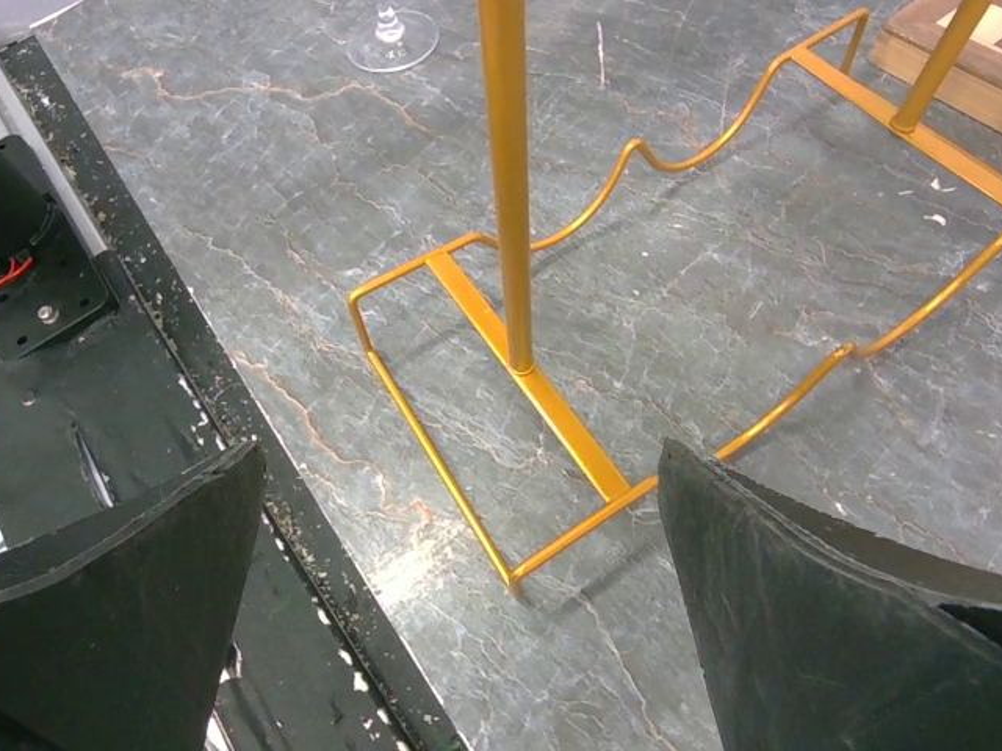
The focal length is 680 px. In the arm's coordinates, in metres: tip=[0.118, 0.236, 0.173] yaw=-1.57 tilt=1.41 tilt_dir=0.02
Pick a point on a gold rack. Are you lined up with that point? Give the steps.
Gold rack: pixel (612, 488)
Where the gripper would land if it went straight down: (516, 607)
Gap right in the picture ≈ 0.043 m
Gap up in the picture ≈ 0.035 m
Picture right, in the arm's axes = (cos(yaw), sin(yaw)) = (cos(-1.57), sin(-1.57)) = (0.001, -1.000)
Picture up, in the arm's axes = (-sin(yaw), cos(yaw)) = (1.000, 0.001)
Move = gap right × picture right + gap up × picture up = 0.043 × (0.001, -1.000) + 0.035 × (1.000, 0.001) = (0.035, -0.043) m
Target = tip + move = (0.118, 0.236) + (0.035, -0.043) = (0.153, 0.193) m
Length of the move = √(0.035² + (-0.043)²) = 0.055 m
Lined up (within 0.02 m)? 0.055 ≥ 0.02, so no
